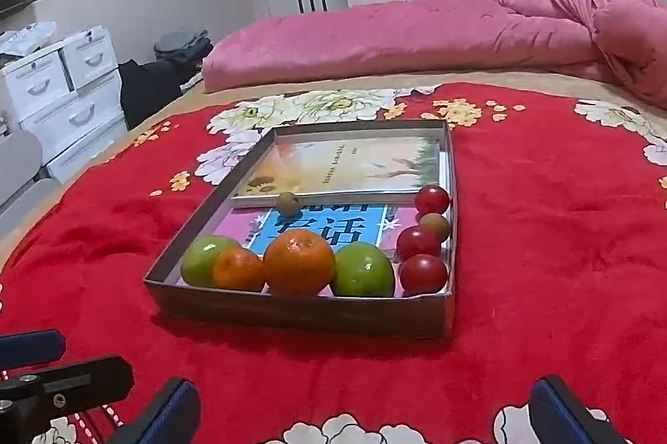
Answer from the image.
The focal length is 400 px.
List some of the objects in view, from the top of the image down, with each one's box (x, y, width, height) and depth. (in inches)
book: [237, 135, 203, 63]; 16.6 in
red round fruit: [414, 185, 37, 30]; 13.1 in
small brown fruit: [275, 192, 27, 26]; 14.0 in
small brown fruit: [418, 213, 34, 29]; 11.7 in
red round fruit: [396, 225, 45, 36]; 11.1 in
orange fruit: [264, 229, 72, 66]; 9.1 in
green fruit: [180, 235, 60, 52]; 10.7 in
green fruit: [331, 242, 64, 56]; 9.6 in
orange fruit: [211, 246, 54, 47]; 10.0 in
red round fruit: [398, 254, 50, 41]; 10.2 in

